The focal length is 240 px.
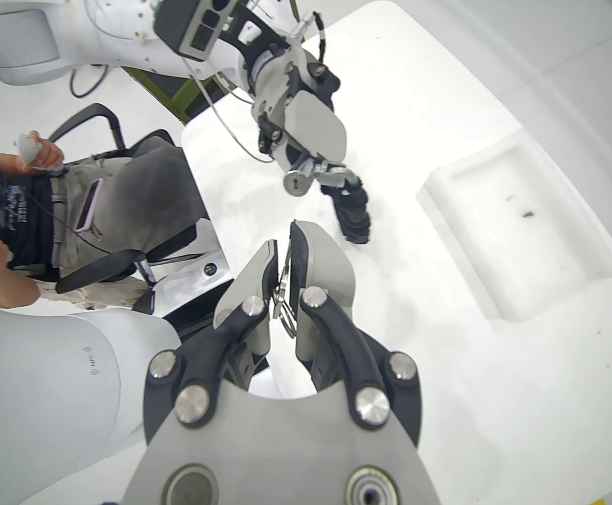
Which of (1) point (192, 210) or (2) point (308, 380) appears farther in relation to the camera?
(1) point (192, 210)

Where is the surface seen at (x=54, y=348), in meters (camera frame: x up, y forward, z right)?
(-0.117, 0.254, -0.302)

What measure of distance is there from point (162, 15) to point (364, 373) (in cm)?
24.5

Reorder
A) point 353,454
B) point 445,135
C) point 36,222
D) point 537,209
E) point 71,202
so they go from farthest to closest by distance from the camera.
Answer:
point 71,202 > point 36,222 > point 445,135 > point 537,209 > point 353,454

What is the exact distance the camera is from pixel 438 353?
39.6 centimetres

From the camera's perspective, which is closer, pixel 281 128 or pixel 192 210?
pixel 281 128

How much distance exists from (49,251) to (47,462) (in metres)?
0.617

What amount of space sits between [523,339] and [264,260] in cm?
46.4

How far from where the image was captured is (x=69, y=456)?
238mm

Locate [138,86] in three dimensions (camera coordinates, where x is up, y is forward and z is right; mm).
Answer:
(1126, 1438, -1145)

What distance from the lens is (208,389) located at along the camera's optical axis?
0.062 metres

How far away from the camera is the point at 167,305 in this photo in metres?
0.817

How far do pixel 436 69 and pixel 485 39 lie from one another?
1.045 meters

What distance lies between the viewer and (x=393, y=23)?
1.592 ft

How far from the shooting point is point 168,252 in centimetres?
73.2

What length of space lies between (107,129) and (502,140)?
2101 millimetres

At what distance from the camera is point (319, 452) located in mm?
54

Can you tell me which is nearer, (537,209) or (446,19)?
(537,209)

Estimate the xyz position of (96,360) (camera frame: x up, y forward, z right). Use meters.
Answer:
(-0.144, 0.292, -0.278)

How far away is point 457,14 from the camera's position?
1064 millimetres

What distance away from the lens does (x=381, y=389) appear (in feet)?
0.209

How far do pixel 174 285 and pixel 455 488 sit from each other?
0.884 metres

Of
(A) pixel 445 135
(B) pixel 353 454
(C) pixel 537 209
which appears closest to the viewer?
(B) pixel 353 454
